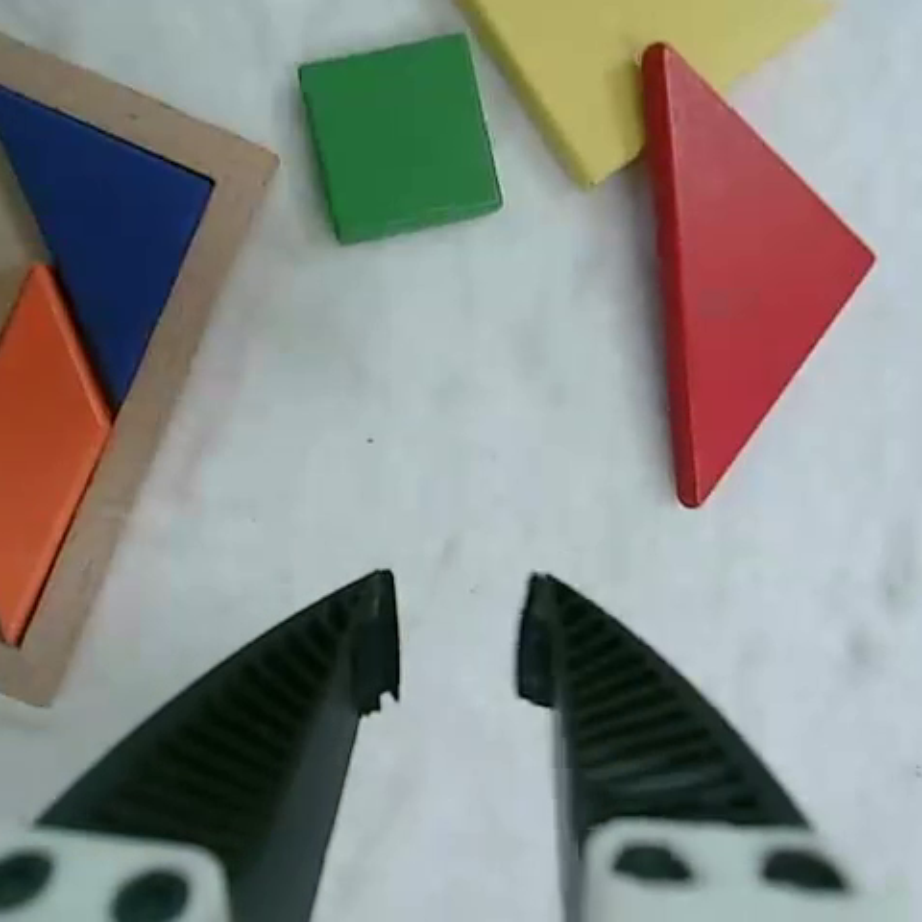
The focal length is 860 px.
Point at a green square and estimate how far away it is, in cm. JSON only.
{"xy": [398, 139], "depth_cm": 17.7}
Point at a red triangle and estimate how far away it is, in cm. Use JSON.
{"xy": [736, 269], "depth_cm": 18.4}
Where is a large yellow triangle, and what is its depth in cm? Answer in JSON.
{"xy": [617, 68], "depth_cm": 18.2}
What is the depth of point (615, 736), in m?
0.093
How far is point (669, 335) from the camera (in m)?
0.188
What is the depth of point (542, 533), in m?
0.195
